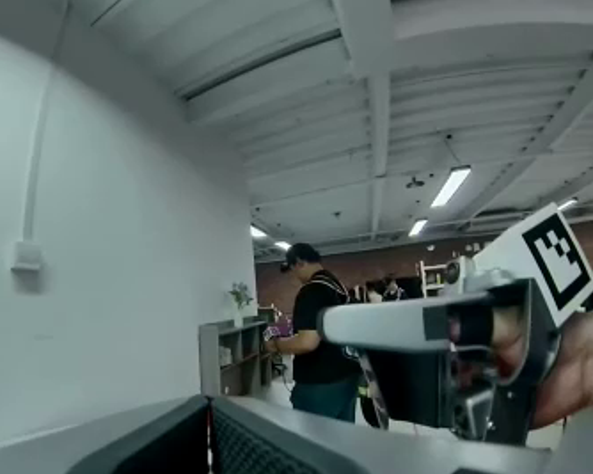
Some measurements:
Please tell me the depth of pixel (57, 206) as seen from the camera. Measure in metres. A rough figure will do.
About 0.7 m.
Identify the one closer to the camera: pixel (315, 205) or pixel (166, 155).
Pixel (166, 155), I think.
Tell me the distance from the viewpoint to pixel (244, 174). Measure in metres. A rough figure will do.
2.5 m.
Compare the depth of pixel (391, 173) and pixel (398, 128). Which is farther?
Pixel (391, 173), it's more distant.
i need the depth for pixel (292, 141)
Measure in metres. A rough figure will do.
It's about 2.5 m away.
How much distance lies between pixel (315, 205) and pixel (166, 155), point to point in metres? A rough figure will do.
2.8 m or so.
